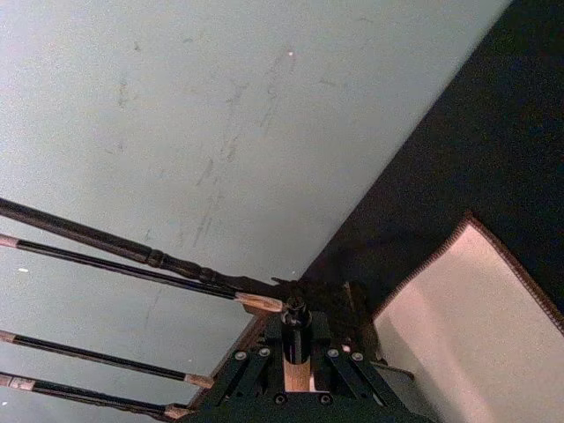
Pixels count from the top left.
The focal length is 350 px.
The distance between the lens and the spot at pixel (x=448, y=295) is 25 centimeters.
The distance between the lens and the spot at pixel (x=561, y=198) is 20 centimeters.
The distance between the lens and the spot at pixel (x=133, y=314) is 55 centimeters.
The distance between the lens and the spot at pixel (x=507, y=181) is 24 centimeters.
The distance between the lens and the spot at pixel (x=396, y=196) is 36 centimeters.
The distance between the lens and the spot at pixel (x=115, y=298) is 53 centimeters.
